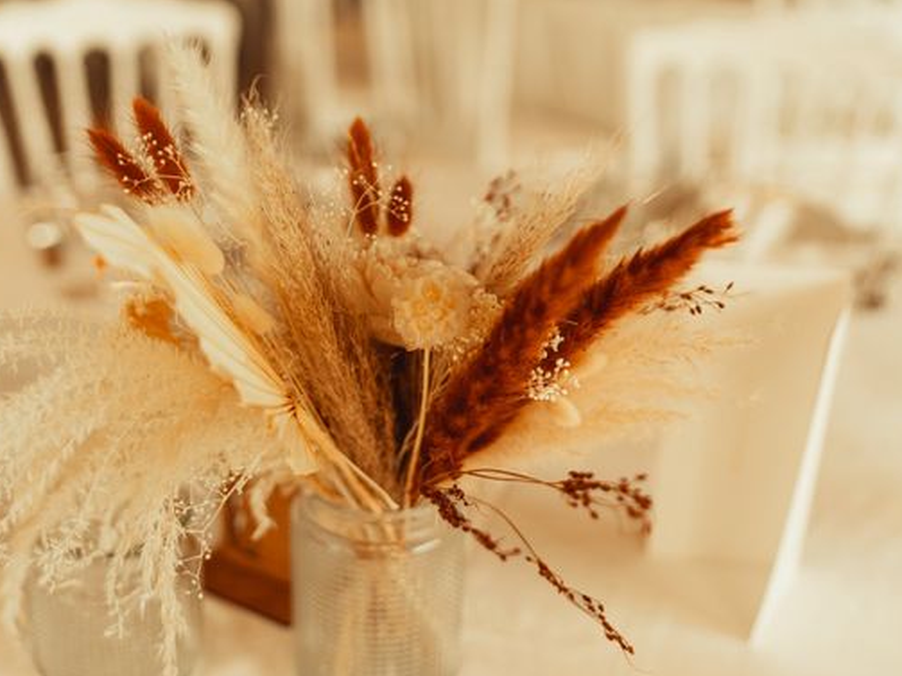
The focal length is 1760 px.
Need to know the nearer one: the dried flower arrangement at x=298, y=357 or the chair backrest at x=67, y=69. The dried flower arrangement
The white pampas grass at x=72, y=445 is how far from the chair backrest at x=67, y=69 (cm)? 114.4cm
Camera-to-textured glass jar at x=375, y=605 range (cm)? 89.0cm
